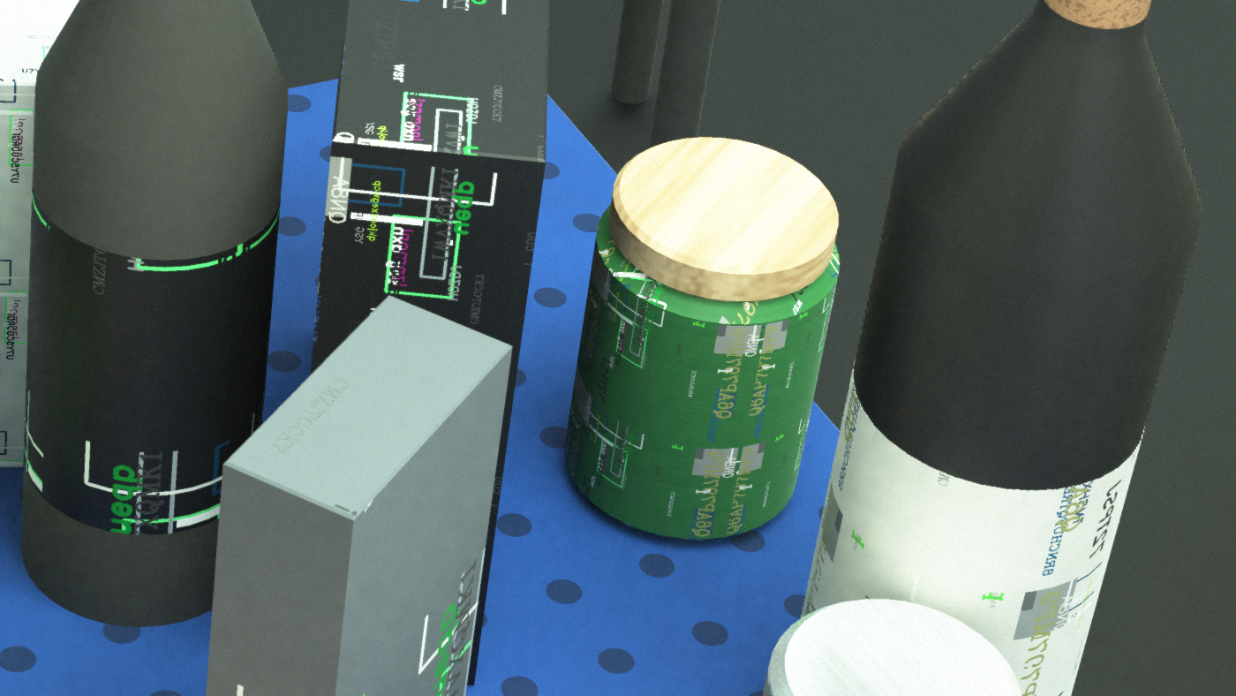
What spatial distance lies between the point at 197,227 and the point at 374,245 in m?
0.057

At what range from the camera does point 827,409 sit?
7.682 feet

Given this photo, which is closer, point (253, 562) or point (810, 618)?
point (253, 562)

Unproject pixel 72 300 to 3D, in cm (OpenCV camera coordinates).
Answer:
(-16.6, -1.4, 111.2)

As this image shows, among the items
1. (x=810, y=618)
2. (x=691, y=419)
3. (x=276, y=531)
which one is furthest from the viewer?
(x=691, y=419)

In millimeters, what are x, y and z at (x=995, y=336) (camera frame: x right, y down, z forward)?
(105, -3, 1020)

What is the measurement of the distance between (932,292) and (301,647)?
0.202m

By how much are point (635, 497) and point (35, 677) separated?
0.213 metres

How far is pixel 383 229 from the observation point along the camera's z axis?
1.070 m

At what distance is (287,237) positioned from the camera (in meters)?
1.361

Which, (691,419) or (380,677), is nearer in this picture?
(380,677)

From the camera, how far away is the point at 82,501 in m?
1.157

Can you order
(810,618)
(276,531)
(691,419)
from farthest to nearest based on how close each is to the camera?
1. (691,419)
2. (810,618)
3. (276,531)

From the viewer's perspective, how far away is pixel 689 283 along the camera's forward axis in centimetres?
118.5

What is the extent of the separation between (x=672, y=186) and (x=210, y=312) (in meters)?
0.177

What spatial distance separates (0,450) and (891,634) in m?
0.339

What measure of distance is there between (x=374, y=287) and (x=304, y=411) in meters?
0.094

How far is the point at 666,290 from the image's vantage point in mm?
1191

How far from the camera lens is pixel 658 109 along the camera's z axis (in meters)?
2.139

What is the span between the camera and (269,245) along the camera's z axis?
1124 millimetres

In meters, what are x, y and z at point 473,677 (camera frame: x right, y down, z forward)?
(-0.047, 0.107, 1.181)

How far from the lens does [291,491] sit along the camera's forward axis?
0.971m
